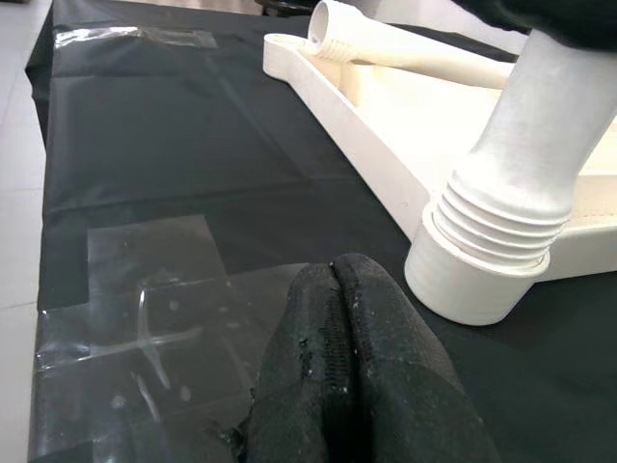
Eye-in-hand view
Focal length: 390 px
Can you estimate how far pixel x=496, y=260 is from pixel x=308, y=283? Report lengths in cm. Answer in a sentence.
It comes to 9.8 centimeters.
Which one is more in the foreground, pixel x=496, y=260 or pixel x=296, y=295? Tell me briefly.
Looks like pixel x=296, y=295.
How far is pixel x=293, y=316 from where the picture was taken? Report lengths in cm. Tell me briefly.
Close to 6.8 centimeters.
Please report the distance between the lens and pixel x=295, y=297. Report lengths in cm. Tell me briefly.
Roughly 7.3 centimeters.
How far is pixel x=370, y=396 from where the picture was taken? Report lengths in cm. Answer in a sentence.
The camera is 5.9 centimeters from pixel x=370, y=396.
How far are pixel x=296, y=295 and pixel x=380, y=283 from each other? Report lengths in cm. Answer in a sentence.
That's roughly 1.6 centimeters.
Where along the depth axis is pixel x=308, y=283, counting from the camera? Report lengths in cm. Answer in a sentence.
It's roughly 7.6 centimeters from the lens.
